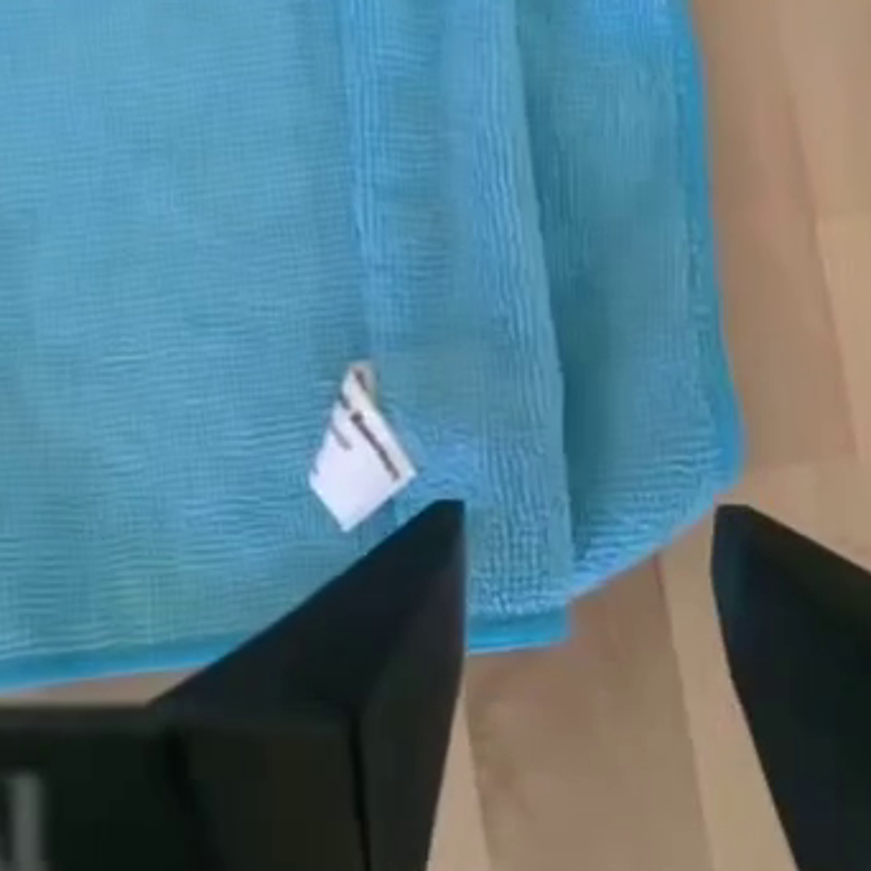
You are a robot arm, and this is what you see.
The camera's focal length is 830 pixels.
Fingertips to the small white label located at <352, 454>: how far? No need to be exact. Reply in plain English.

Distance from the fingertips to the small white label located at <352, 454>: 7 cm.

